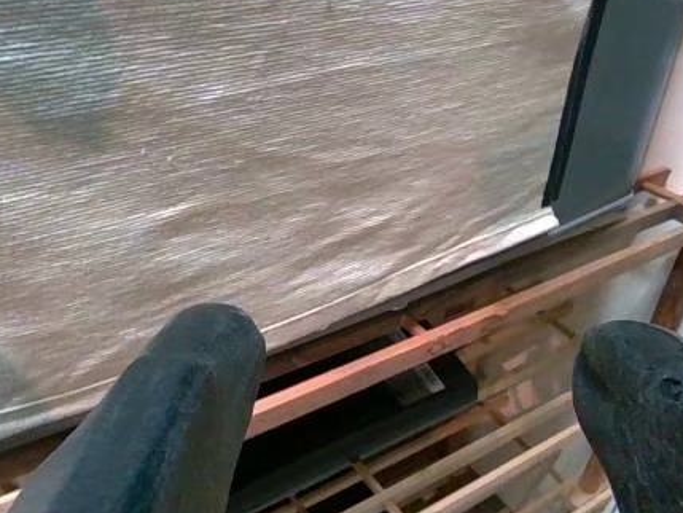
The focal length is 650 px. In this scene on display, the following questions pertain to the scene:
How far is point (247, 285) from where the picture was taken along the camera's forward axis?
274 millimetres

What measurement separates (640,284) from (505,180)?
281mm

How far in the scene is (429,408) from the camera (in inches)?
20.37

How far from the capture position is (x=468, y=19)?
0.883 feet

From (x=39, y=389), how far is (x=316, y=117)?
151 millimetres

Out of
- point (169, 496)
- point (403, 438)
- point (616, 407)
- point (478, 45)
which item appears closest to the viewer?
point (169, 496)

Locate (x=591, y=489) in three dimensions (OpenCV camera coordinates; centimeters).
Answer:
(28.8, 26.9, 70.2)

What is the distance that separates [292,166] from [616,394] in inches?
7.45

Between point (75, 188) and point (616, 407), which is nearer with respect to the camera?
point (616, 407)

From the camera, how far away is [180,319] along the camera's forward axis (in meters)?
0.092

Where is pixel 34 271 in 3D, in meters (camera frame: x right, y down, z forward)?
(-0.106, 0.005, 0.223)

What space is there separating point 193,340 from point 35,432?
8.31 inches

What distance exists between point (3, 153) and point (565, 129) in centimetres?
27.3

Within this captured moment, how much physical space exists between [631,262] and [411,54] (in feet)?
0.845

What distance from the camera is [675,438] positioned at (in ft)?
0.232

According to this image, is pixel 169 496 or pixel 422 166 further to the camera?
pixel 422 166

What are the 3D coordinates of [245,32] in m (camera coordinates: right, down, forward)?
(-0.033, -0.077, 0.221)

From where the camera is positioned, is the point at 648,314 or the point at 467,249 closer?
the point at 467,249

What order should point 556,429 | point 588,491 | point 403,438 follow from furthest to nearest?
point 588,491, point 556,429, point 403,438

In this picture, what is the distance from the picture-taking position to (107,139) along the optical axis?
0.214 m

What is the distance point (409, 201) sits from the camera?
30.4cm

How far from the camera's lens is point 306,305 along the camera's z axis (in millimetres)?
298

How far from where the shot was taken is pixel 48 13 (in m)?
0.189
